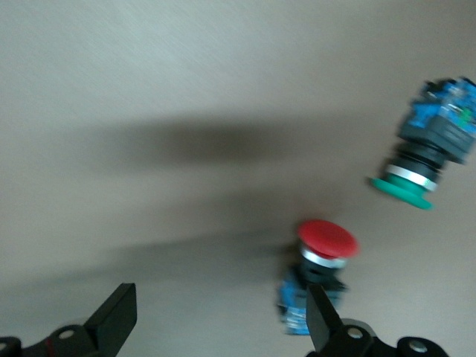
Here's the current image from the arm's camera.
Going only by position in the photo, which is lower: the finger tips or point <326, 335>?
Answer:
Point <326, 335>.
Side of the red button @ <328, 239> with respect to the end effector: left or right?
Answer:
Right.
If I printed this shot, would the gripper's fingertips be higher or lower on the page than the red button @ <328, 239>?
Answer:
Lower.
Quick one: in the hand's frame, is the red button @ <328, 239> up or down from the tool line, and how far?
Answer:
2.2 cm up.
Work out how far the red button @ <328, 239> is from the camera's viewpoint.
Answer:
19.0 cm.
